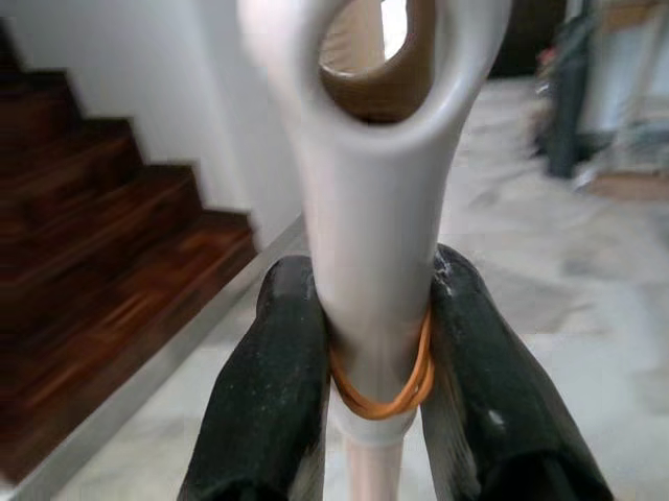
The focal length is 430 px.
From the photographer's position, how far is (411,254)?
0.07 meters

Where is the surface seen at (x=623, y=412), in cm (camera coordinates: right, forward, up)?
(58.8, 87.4, -33.7)

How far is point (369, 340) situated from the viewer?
0.07 meters

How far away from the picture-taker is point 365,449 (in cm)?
10.9

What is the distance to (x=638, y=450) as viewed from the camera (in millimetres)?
826

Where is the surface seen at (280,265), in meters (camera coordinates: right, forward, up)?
(-0.013, 0.095, -0.004)

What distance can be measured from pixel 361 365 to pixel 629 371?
43.10 inches

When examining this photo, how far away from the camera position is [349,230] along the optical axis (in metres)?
0.06

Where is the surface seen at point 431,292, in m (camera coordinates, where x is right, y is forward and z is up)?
(0.017, 0.080, -0.008)

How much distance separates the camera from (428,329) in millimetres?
77

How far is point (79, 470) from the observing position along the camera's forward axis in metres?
0.93

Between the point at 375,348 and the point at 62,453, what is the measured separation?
1.09m

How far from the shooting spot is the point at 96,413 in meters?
0.94

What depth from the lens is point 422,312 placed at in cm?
7.6

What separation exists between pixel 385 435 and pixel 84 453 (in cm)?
108.2
